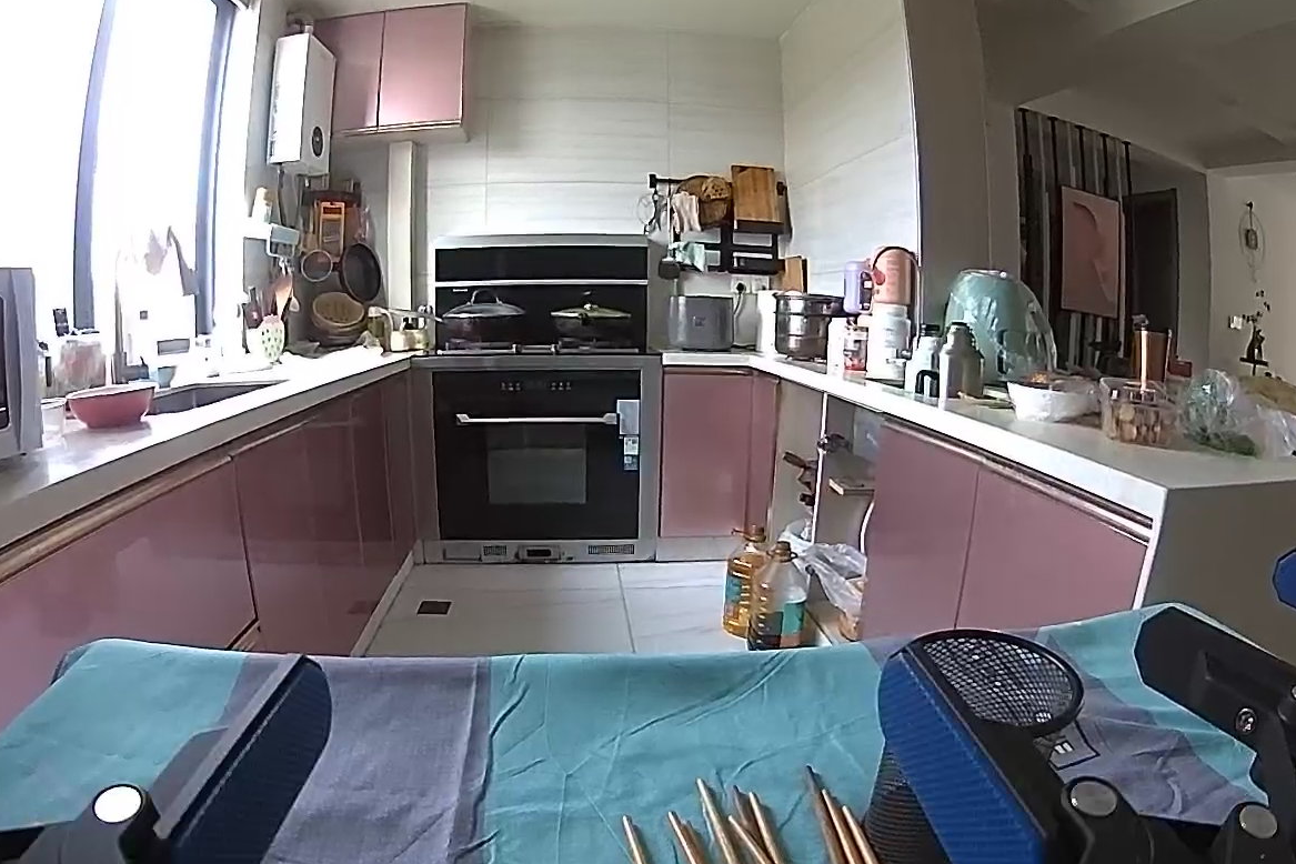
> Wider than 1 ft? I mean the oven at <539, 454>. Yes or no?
Yes.
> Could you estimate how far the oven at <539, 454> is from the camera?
The range from the camera to the oven at <539, 454> is 7.9 ft.
